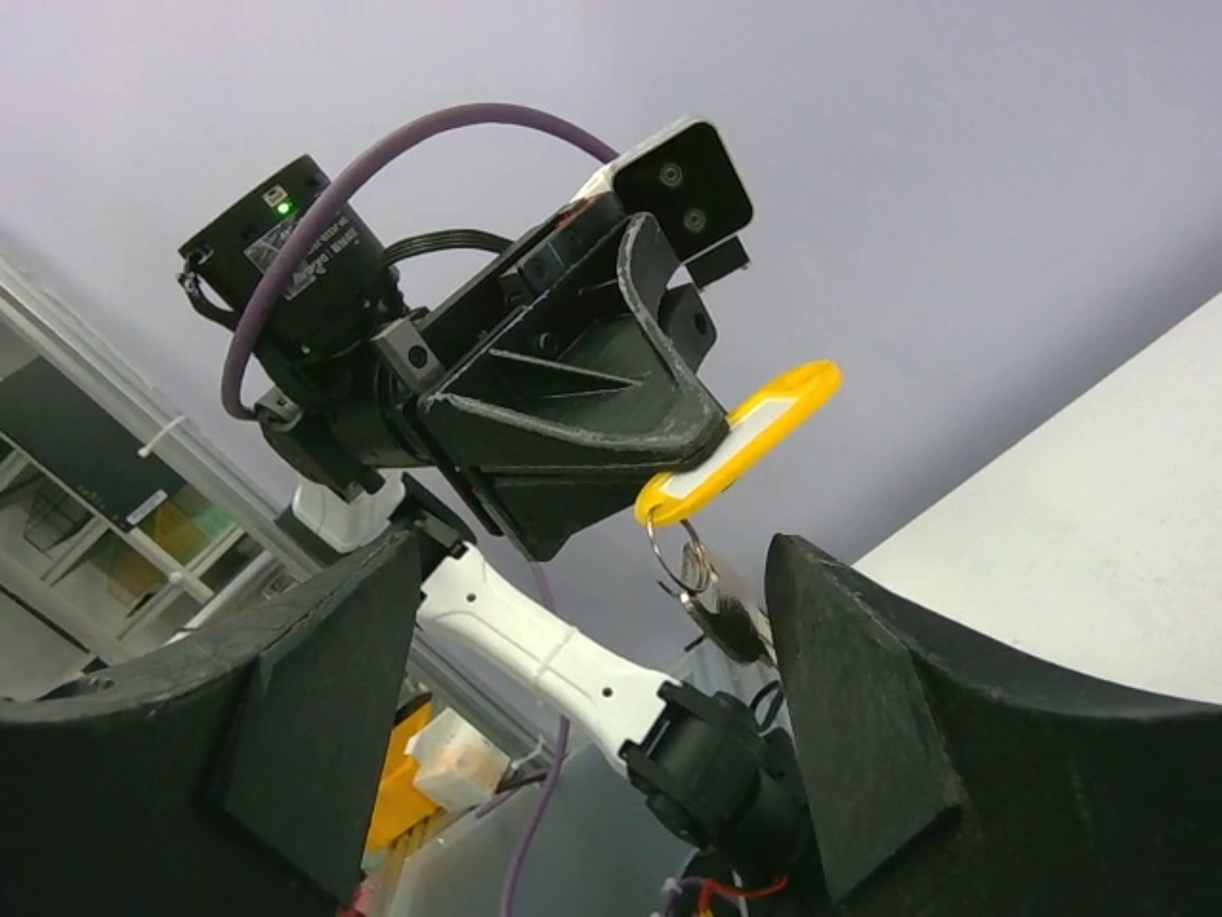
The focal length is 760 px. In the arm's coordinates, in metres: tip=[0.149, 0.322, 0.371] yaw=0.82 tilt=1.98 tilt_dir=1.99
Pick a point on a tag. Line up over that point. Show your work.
Tag: at (778, 409)
Going straight down, the gripper lands: below the image
Gap right in the image ≈ 0.045 m
Gap up in the image ≈ -0.003 m
Image right, in the arm's axes = (cos(yaw), sin(yaw)) = (cos(0.82), sin(0.82)) = (0.682, 0.731)
Image up, in the arm's axes = (-sin(yaw), cos(yaw)) = (-0.731, 0.682)
Move = gap right × image right + gap up × image up = 0.045 × (0.682, 0.731) + (-0.003) × (-0.731, 0.682) = (0.033, 0.031) m
Goal = tip + move = (0.149, 0.322) + (0.033, 0.031) = (0.182, 0.353) m
Length of the move = √(0.033² + 0.031²) = 0.045 m
Lined up to begin with (within 0.02 m)? 0.045 ≥ 0.02, so no
